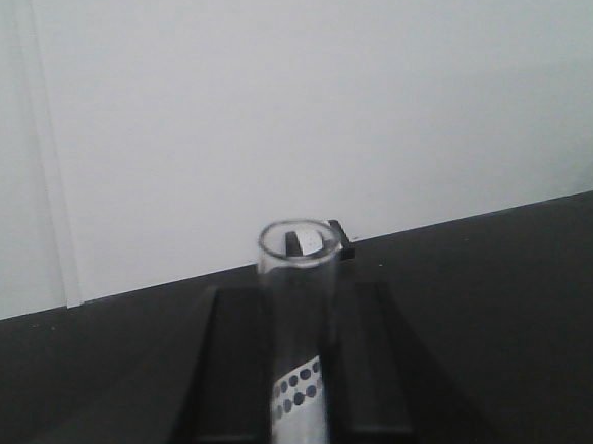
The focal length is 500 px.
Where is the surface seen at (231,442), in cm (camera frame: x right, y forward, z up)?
(-0.9, 7.5, -3.2)

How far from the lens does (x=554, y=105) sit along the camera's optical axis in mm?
1356

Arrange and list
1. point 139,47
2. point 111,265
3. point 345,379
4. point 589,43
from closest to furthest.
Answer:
point 345,379
point 139,47
point 111,265
point 589,43

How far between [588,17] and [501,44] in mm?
305

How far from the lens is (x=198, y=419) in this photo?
0.258 feet

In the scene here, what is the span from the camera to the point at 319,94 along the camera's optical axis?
3.500 feet

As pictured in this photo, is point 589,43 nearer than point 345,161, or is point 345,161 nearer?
point 345,161

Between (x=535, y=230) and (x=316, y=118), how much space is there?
1.967ft

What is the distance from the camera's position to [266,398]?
83 mm

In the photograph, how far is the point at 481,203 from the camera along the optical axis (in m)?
1.347

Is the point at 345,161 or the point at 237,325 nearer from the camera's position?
the point at 237,325

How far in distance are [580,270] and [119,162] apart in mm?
910

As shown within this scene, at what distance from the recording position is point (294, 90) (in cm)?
104.1

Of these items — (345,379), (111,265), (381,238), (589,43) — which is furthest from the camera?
(589,43)

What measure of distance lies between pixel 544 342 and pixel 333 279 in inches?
31.01

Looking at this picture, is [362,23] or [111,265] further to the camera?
[362,23]

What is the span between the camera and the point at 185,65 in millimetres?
936

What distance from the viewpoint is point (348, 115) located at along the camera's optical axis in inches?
43.75

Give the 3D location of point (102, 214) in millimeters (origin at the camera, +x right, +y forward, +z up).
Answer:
(-364, 947, 15)

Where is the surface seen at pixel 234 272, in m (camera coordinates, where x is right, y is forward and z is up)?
(-0.130, 1.074, -0.107)

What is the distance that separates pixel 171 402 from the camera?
74 millimetres

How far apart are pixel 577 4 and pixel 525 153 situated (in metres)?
0.404

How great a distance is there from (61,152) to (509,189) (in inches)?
43.65
